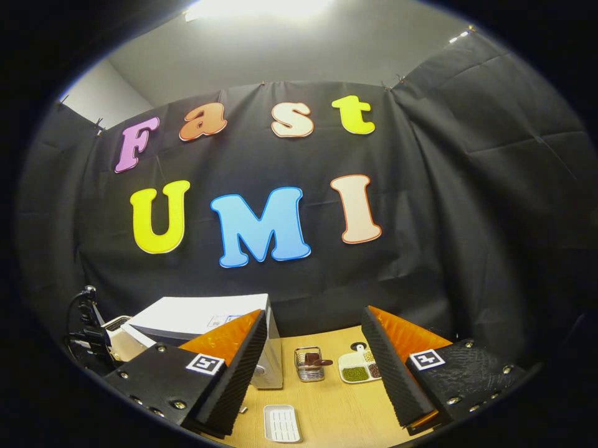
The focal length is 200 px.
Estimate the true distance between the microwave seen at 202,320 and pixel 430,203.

Around 0.935m.

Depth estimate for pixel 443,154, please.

Around 0.621m.

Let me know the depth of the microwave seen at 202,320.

Around 0.410m.

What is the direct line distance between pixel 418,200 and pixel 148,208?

Around 1.131m.

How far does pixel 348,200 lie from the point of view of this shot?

Around 0.753m.

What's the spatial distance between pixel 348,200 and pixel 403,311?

Around 0.599m.

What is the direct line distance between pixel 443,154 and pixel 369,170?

Around 0.350m.

